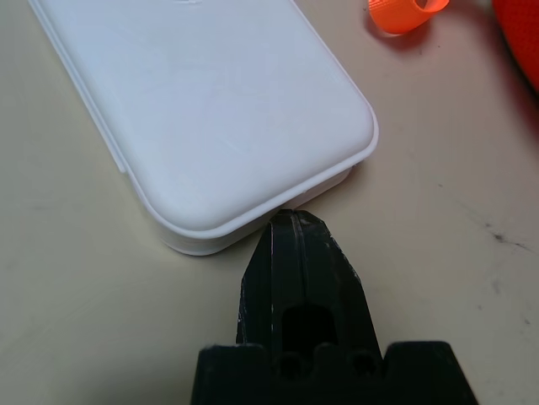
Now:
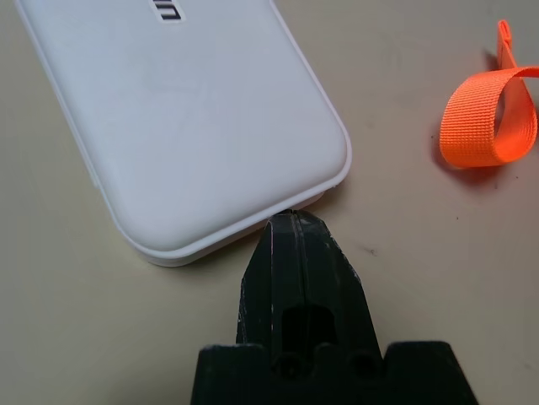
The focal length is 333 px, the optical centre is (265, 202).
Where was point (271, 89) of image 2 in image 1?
out of view
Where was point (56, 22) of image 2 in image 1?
out of view
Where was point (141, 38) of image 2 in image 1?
out of view
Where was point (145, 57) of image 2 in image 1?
out of view
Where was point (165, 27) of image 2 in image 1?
out of view
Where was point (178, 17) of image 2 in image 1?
out of view
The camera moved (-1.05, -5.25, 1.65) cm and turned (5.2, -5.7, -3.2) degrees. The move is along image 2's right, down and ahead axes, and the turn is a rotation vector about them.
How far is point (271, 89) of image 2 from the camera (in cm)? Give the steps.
In image 1: out of view, so can't triangulate
Depth ≈ 12.7 cm
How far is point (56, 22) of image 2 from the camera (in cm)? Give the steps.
In image 1: out of view, so can't triangulate
Depth ≈ 11.9 cm
